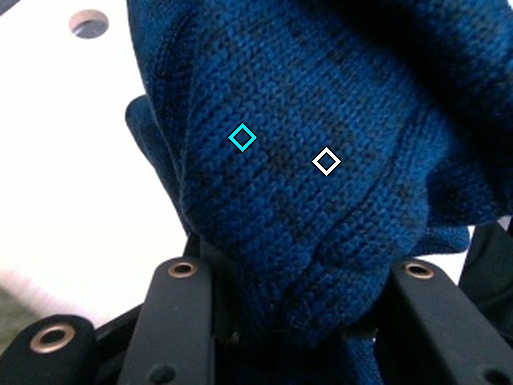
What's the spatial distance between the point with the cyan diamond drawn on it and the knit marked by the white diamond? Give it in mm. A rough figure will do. Just about 16 millimetres.
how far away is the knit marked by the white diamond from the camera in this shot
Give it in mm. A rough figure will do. Roughly 63 millimetres from the viewpoint.
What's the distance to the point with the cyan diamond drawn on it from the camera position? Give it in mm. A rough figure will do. Estimated at 61 millimetres.
